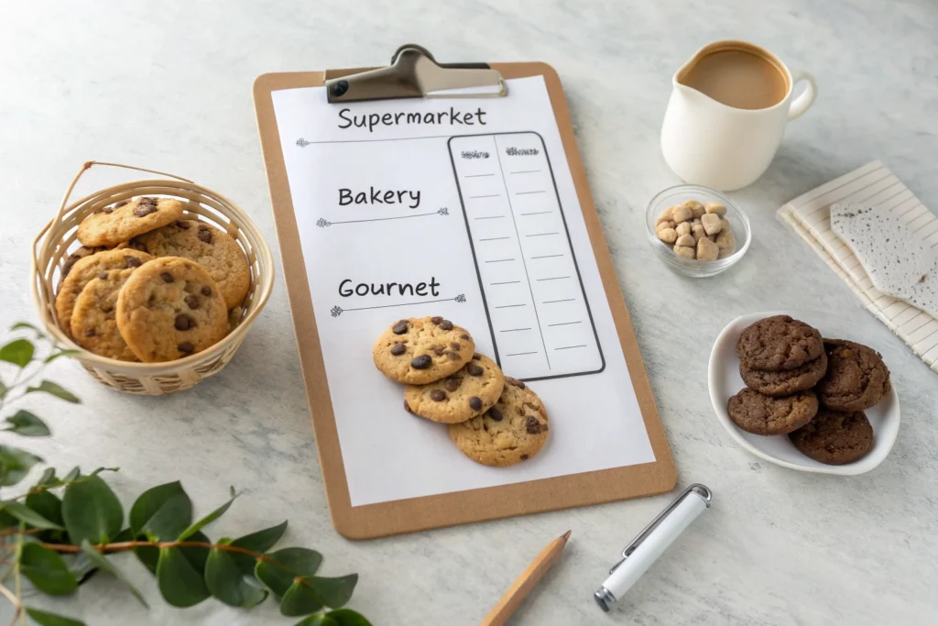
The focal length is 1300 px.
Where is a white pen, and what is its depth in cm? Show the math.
Position in the image: (653, 543)
Opposite edges: (596, 602), (705, 486)
Size in the image = √((705 − 596)² + (602 − 486)²) = 159 px
True size ≈ 9.6 cm
Depth = focal length × true size / size in the image = 1300 × 9.6 / 159 = 78.5 cm
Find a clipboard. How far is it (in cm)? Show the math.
Position in the image: (310, 345)
Opposite edges: (362, 71), (519, 514)
Size in the image = √((519 − 362)² + (514 − 71)²) = 470 px
True size ≈ 29.9 cm
Depth = focal length × true size / size in the image = 1300 × 29.9 / 470 = 82.7 cm
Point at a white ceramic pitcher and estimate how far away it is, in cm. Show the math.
Position in the image: (727, 127)
Opposite edges: (669, 165), (808, 73)
Size in the image = √((808 − 669)² + (165 − 73)²) = 167 px
True size ≈ 11.6 cm
Depth = focal length × true size / size in the image = 1300 × 11.6 / 167 = 90.3 cm
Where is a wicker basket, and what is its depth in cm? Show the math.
Position in the image: (194, 208)
Opposite edges: (33, 242), (256, 313)
Size in the image = √((256 − 33)² + (313 − 242)²) = 234 px
True size ≈ 13.8 cm
Depth = focal length × true size / size in the image = 1300 × 13.8 / 234 = 76.7 cm
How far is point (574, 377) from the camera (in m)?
0.843
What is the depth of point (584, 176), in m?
0.925
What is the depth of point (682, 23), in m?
1.037
